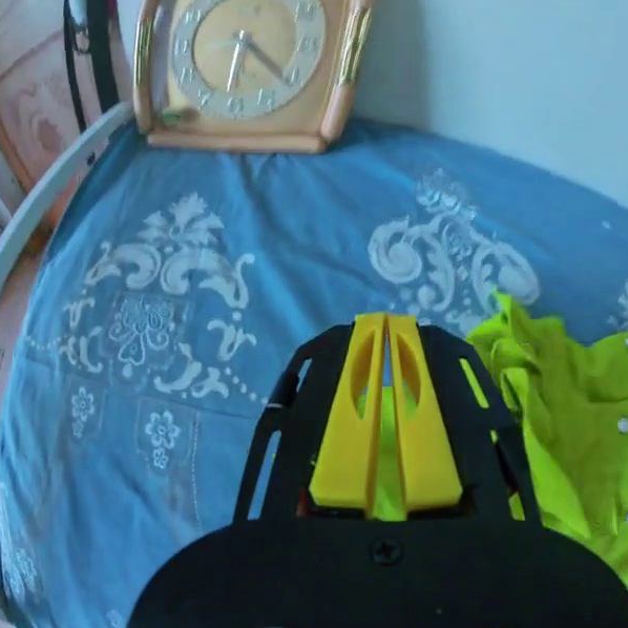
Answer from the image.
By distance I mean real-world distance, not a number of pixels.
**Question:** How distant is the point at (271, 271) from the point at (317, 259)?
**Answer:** 57 millimetres

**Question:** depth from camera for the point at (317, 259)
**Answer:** 360 millimetres

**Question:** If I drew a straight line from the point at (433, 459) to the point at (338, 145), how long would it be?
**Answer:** 523 millimetres

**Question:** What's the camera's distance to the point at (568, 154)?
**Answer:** 425 millimetres

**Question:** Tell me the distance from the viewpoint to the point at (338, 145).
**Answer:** 469 millimetres

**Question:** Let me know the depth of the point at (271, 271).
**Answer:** 353 millimetres

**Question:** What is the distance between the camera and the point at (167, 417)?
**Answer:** 279 millimetres

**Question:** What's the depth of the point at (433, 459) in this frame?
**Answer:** 62 millimetres

